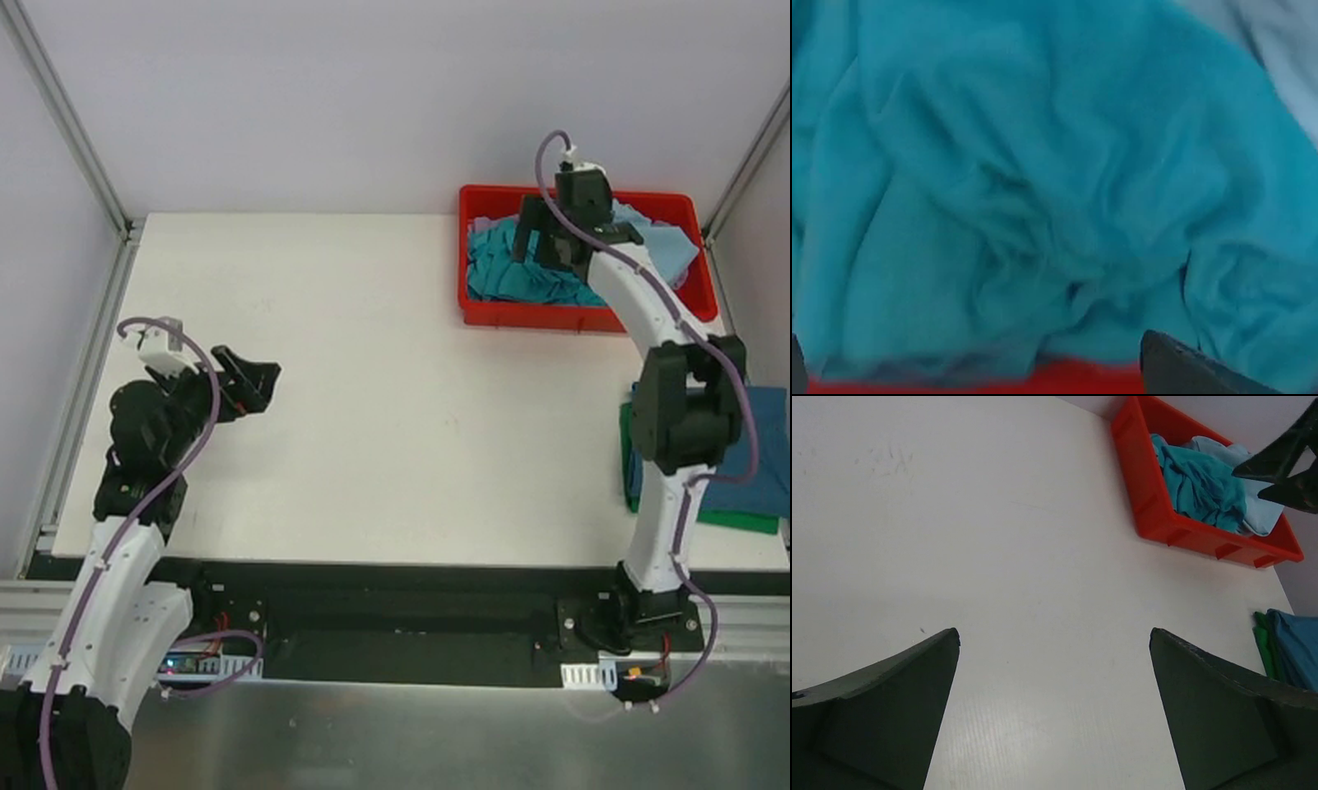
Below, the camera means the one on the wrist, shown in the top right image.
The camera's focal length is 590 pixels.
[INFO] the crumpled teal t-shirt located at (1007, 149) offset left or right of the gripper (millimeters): right: 12
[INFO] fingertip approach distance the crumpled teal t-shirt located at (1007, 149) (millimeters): 97
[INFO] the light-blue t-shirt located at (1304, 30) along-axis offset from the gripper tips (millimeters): 101
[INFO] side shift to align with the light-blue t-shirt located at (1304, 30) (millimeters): right: 108
